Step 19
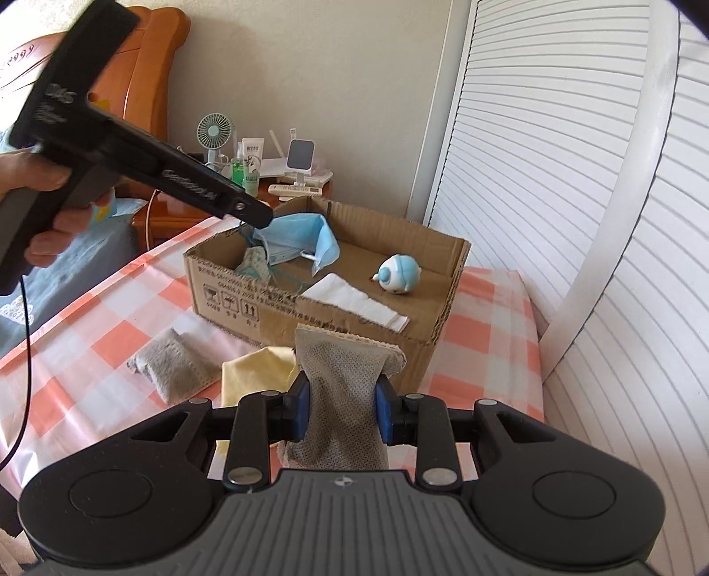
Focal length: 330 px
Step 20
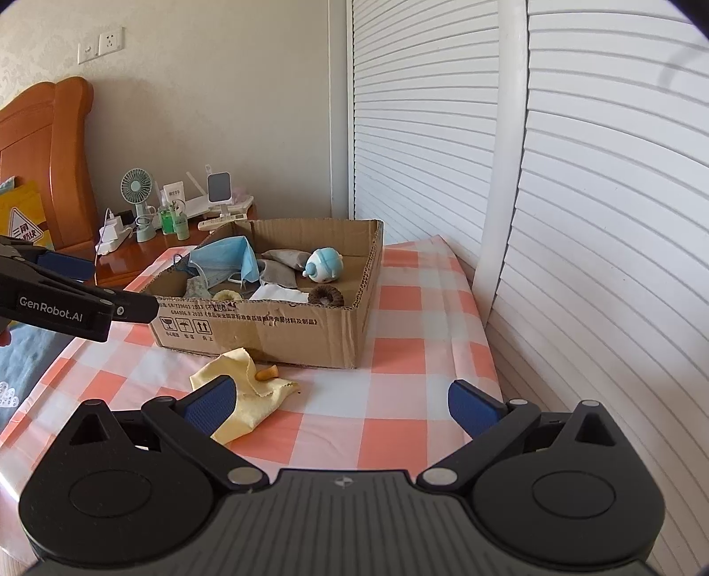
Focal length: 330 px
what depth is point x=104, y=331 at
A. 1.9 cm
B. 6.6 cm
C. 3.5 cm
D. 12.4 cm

D

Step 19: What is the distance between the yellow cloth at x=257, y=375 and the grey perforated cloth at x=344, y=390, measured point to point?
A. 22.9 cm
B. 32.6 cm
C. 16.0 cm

C

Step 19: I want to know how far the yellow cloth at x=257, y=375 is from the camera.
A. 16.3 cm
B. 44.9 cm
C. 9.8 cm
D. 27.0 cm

D

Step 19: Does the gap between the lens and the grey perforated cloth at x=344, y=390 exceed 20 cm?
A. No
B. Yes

A

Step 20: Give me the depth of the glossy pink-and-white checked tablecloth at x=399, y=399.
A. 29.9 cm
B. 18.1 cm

A

